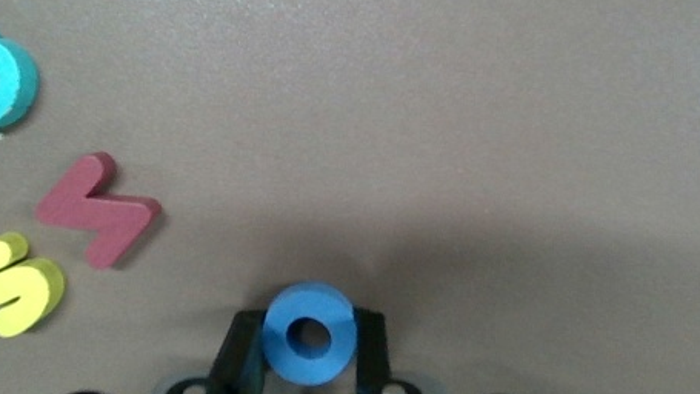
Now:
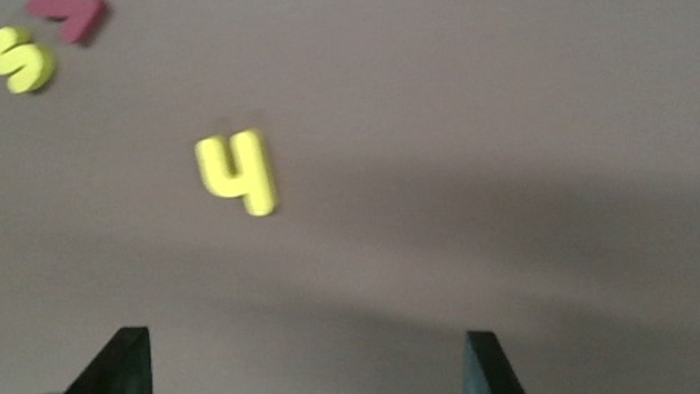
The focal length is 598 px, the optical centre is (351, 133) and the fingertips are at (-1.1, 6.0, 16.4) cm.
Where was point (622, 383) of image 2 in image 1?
out of view
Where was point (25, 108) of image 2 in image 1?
[16, 356]
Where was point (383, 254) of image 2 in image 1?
out of view
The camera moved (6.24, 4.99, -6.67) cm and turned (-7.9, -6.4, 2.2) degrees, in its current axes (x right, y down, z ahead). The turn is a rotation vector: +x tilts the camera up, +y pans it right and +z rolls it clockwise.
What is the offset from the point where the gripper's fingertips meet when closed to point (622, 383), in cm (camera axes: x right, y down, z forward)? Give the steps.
Same point in image 1: out of view, so can't triangulate
Depth: about 23.2 cm
Right of the camera: about 10.6 cm
Down from the camera: about 9.9 cm
Offset = (right, down, depth) - fingertips = (10.6, 9.9, 23.2) - (-1.1, 6.0, 16.4) = (11.7, 3.9, 6.8) cm
Between the fingers? no
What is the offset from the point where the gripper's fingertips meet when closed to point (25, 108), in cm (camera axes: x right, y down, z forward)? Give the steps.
Same point in image 1: (16, 356)
Lens distortion: small
Without the rotation = (16, 356) rotated by (7.9, 6.4, -2.2) degrees = (116, 267)
Disparity in y = 267 - 108 = 159 px
Pixels from centre = 267 - 133 = 134 px
Depth = (focal length * move down - pixels from centre * move ahead) / disparity = (598 * 4.99 - 134 * (-6.67)) / 159 = (2984.02 - (-893.78)) / 159 = 3877.8 / 159 = 24.4 cm
Right of the camera: about -13.5 cm
Down from the camera: about -1.0 cm
Offset = (right, down, depth) - fingertips = (-13.5, -1.0, 24.4) - (-1.1, 6.0, 16.4) = (-12.4, -7.0, 8.0) cm
Between the fingers? no
